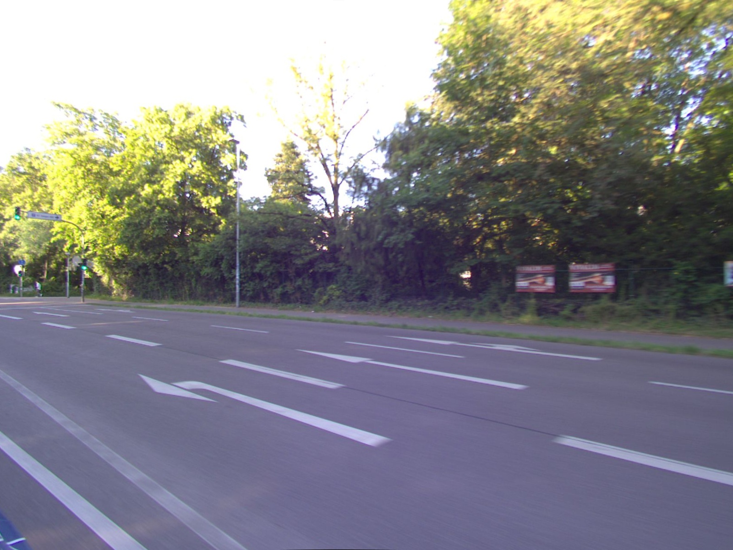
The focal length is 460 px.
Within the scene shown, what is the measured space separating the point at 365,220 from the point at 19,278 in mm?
51831

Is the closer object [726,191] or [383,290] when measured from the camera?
[726,191]

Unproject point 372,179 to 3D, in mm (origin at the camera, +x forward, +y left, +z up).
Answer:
(17966, -211, 3620)

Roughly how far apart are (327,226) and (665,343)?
62.7 ft

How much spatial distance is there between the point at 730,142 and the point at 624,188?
2.54m

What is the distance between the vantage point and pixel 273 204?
71.8 feet

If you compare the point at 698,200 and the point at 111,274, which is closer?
the point at 698,200

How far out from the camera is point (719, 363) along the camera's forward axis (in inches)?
297

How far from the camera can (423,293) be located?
19.0 metres

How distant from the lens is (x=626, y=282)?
13429 millimetres

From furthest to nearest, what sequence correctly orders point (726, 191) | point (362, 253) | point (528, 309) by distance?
1. point (362, 253)
2. point (528, 309)
3. point (726, 191)

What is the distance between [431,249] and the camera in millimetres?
17043

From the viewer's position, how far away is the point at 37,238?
155 feet

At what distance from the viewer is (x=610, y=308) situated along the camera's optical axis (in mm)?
13644

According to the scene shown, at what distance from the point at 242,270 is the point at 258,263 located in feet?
7.50

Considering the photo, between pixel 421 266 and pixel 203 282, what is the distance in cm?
1577

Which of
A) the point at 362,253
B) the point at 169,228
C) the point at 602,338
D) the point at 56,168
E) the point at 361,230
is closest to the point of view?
the point at 602,338

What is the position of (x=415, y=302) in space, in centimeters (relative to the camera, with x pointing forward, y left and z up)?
(1802, -188, -105)

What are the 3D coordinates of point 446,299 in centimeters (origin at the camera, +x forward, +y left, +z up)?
(1722, -298, -91)

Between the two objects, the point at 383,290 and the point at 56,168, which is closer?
the point at 383,290

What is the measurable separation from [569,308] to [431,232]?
17.7ft

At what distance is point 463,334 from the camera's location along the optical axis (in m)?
11.2

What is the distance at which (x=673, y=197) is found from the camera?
13103 mm
